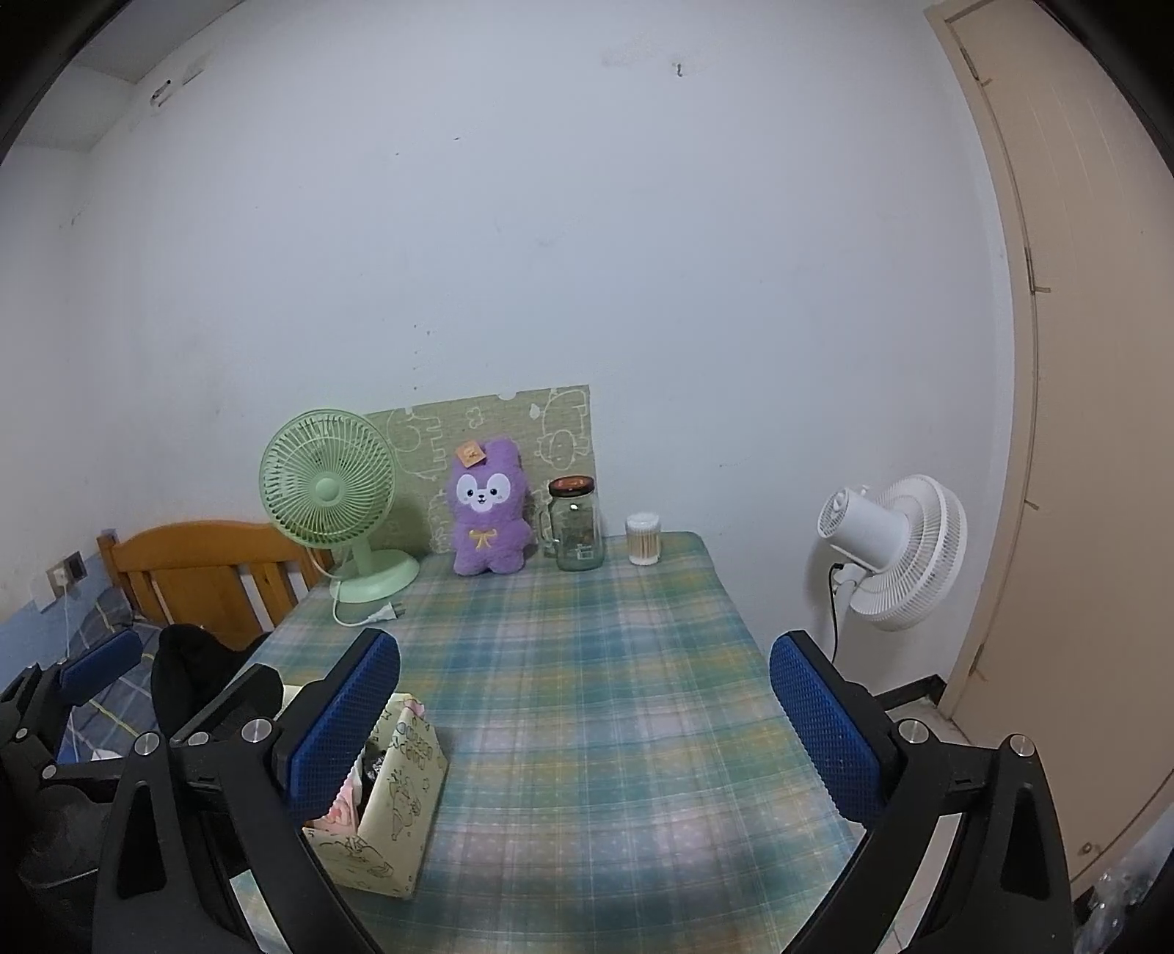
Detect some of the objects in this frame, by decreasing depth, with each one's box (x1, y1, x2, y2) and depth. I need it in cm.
purple plush toy: [446, 438, 533, 575], 71.5 cm
glass mason jar: [543, 476, 605, 572], 70.9 cm
cotton swab container: [626, 512, 661, 566], 70.2 cm
white fan: [817, 475, 967, 633], 62.4 cm
green desk fan: [259, 409, 419, 603], 56.4 cm
floral storage box: [303, 693, 448, 898], 21.1 cm

